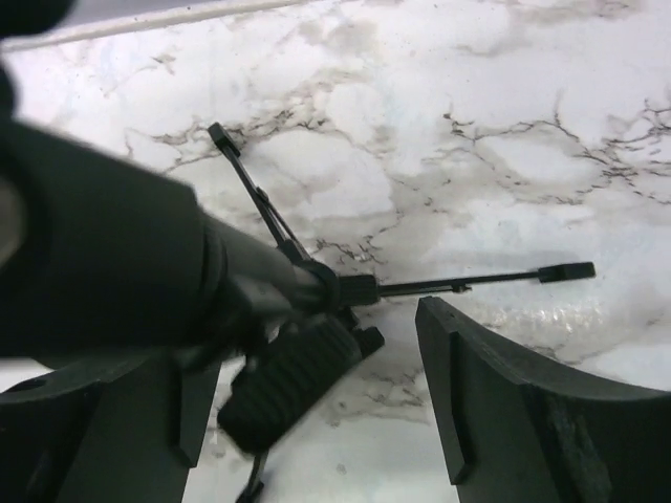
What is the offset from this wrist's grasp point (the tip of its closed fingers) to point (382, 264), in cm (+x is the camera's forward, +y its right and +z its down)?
(5.6, 2.8, -1.4)

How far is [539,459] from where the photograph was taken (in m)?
0.063

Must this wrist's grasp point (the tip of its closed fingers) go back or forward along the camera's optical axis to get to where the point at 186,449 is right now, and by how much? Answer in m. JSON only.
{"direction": "back", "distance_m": 0.040}

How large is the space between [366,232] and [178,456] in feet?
0.439

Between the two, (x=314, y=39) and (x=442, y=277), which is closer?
(x=442, y=277)

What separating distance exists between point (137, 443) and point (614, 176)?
219mm

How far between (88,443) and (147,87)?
0.230m

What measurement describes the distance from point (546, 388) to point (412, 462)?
5.70 inches

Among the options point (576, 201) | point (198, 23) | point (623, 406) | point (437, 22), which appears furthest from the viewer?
point (198, 23)

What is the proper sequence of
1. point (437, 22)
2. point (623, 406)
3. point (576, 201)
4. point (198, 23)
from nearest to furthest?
point (623, 406) < point (576, 201) < point (437, 22) < point (198, 23)

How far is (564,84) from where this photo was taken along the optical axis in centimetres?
20.4

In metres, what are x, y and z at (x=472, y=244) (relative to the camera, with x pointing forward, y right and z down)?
(0.200, 0.065, -0.004)

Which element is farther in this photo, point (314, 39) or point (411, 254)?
point (314, 39)

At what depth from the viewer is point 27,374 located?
22.7 cm

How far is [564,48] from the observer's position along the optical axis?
20.7 centimetres

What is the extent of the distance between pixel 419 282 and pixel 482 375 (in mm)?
114

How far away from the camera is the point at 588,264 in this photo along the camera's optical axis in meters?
0.186

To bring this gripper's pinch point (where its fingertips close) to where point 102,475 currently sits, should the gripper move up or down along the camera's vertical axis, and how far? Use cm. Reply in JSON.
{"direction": "down", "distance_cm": 1.9}

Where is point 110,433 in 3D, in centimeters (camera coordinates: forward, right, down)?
(7.4, -4.1, 3.3)

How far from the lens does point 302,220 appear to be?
0.706ft

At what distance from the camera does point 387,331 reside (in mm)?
200

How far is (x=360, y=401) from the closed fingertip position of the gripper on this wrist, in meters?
0.073

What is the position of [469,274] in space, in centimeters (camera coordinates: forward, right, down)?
(19.8, 6.3, 1.0)

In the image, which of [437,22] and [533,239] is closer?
[533,239]

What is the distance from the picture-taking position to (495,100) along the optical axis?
0.209m

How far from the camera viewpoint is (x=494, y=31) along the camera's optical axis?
214 millimetres

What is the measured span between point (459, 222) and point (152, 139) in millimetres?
178
